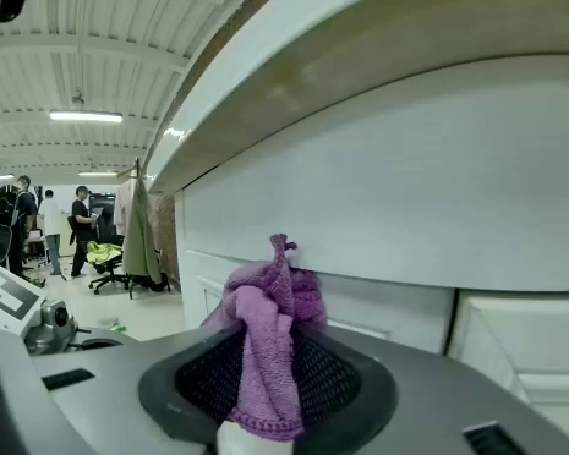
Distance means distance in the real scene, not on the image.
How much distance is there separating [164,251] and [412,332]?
2.72m

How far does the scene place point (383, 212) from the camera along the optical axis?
0.08 metres

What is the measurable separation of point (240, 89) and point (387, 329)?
133mm

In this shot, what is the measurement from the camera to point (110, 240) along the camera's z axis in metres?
1.87

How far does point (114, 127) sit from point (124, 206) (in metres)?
2.23

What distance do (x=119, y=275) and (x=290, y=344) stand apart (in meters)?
2.85

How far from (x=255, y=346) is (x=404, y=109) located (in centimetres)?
13.0

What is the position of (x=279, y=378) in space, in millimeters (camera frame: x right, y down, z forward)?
(-1, 76, 78)

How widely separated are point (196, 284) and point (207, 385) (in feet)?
0.63

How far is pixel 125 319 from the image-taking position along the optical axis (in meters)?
1.09

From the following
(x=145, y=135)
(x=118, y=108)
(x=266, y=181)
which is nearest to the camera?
(x=266, y=181)

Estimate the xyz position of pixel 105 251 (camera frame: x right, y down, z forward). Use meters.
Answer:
(-2.187, 0.290, 1.693)

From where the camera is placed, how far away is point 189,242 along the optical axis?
9.29 inches

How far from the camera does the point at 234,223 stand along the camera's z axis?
0.510ft

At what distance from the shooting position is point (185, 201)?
0.24m

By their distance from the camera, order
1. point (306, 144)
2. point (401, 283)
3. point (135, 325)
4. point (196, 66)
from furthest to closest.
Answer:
point (196, 66)
point (135, 325)
point (306, 144)
point (401, 283)

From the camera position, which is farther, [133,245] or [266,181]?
[133,245]

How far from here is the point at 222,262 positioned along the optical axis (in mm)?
174

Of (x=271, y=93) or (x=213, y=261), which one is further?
(x=213, y=261)

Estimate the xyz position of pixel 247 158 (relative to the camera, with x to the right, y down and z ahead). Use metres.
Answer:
(-0.028, -0.054, 0.138)

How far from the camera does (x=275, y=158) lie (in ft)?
0.39

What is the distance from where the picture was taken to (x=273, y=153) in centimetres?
11.9
